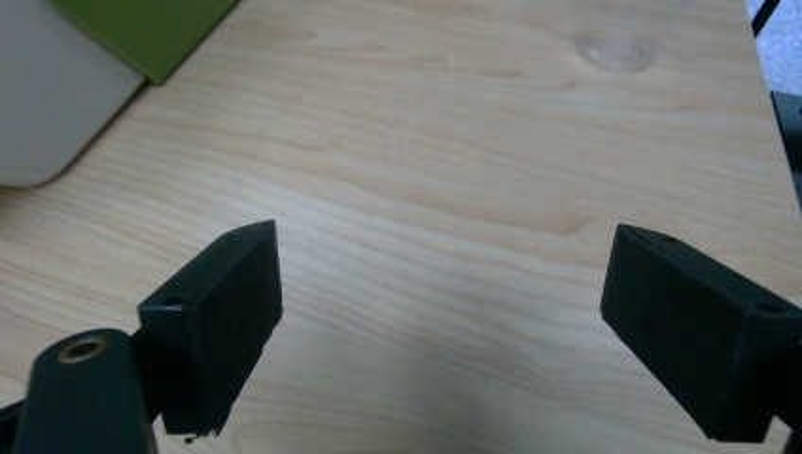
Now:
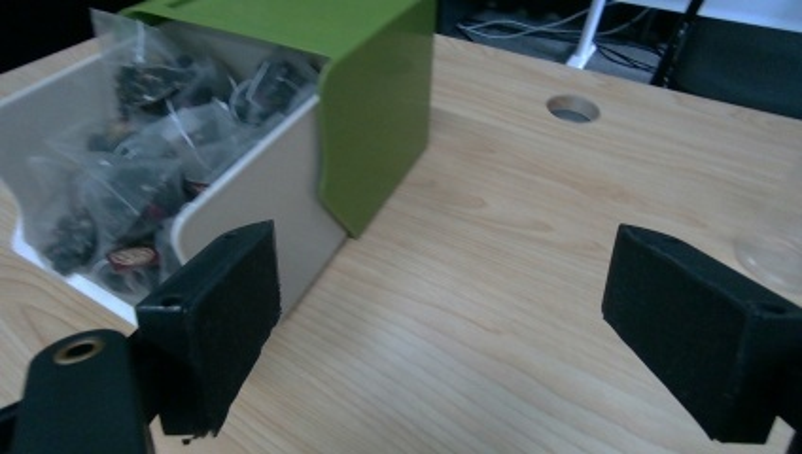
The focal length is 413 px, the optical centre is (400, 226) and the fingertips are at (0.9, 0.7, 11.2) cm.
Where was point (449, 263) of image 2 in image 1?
[269, 94]
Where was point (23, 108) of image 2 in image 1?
out of view
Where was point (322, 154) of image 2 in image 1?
out of view
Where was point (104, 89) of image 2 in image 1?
out of view
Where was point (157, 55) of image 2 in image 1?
out of view
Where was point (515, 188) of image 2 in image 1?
[350, 16]
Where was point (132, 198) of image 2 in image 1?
out of view
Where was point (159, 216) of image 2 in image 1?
out of view
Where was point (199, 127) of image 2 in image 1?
out of view
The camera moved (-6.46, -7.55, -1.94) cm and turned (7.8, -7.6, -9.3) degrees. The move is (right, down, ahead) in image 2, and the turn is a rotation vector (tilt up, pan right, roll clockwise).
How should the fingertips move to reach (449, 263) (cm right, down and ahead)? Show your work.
Match in image 1: (269, 94)
Lens distortion: small
Corrected for the turn = (269, 94) rotated by (-7.8, 7.6, 9.3) degrees = (347, 143)
Disparity in y = 143 - 263 = -120 px
Pixels from centre = 143 - 226 = -83 px
Depth = (focal length * move down - pixels from centre * move ahead) / disparity = (413 * (-7.55) - (-83) * (-1.94)) / (-120) = (-3118.15 - 161.02) / (-120) = -3279.17 / (-120) = 27.3 cm
Right of the camera = (x - centre x) * depth / focal length = (449 - 400) * 27.3 / 413 = 3.2 cm
Down from the camera = (y - centre y) * depth / focal length = (263 - 226) * 27.3 / 413 = 2.4 cm
Offset = (right, down, depth) - fingertips = (3.2, 2.4, 27.3) - (0.9, 0.7, 11.2) = (2.3, 1.7, 16.1) cm
Would the fingertips close on that exact spot? no
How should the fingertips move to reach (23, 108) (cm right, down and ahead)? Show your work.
Match in image 1: out of view, so can't triangulate
Depth by eye: about 20.0 cm
Right of the camera: about -18.4 cm
Down from the camera: about -5.8 cm
Offset = (right, down, depth) - fingertips = (-18.4, -5.8, 20.0) - (0.9, 0.7, 11.2) = (-19.3, -6.5, 8.8) cm
Would the fingertips close on that exact spot? no
